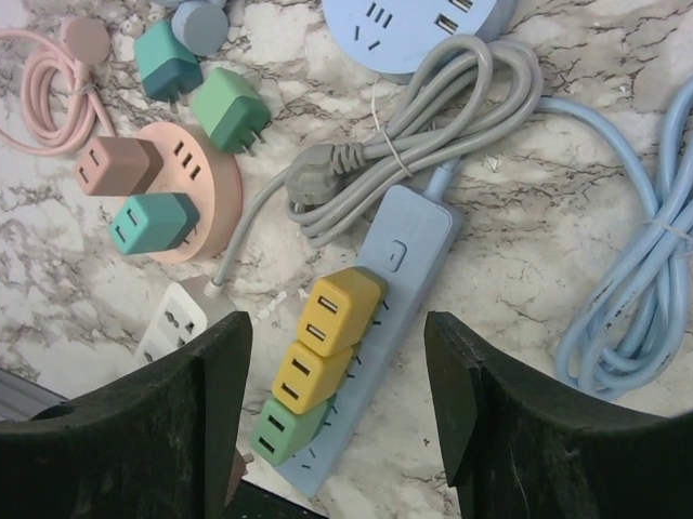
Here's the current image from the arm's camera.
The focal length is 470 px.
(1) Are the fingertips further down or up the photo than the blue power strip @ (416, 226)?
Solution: down
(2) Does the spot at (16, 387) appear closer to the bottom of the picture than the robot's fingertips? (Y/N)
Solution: Y
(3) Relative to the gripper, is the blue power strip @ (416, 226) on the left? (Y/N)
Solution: N
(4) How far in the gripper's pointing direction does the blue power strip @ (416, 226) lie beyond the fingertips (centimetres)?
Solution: 10.3
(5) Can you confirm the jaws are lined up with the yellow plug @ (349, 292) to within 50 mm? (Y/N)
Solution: N
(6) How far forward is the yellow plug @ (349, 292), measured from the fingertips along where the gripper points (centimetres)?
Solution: 6.3
